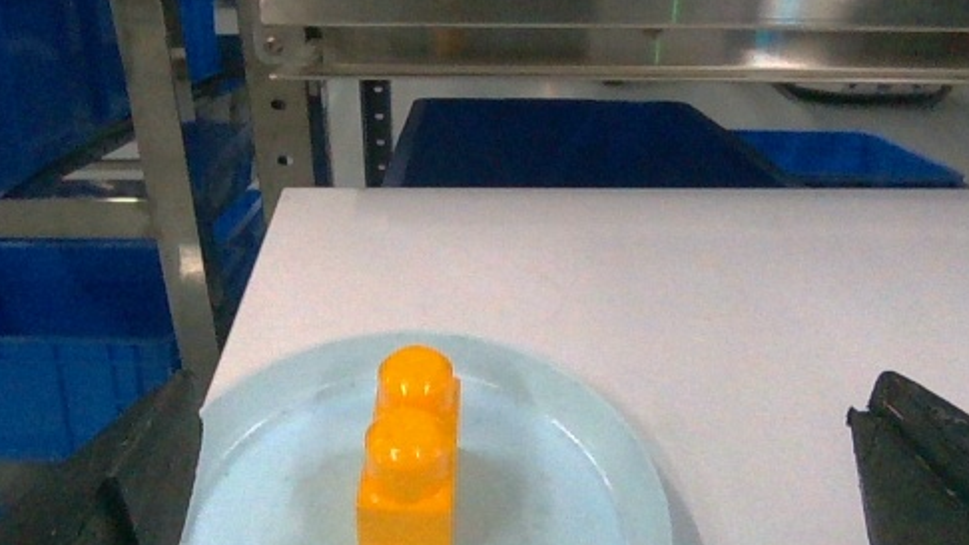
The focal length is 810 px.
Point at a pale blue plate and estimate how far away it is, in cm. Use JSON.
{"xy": [597, 534], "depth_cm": 28.8}
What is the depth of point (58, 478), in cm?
7.9
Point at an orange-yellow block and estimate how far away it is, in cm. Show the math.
Pixel: (403, 496)
Edges: (365, 461), (457, 467)
Size in pixels = √((457 − 365)² + (467 − 461)²) = 92 px
Real size ≈ 3.0 cm
Depth = focal length × real size ÷ size in pixels = 810 × 3.0 ÷ 92 = 26.4 cm
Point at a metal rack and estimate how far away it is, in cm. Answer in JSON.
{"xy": [136, 36], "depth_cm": 59.5}
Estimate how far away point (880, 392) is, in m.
0.10
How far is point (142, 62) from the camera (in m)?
0.60
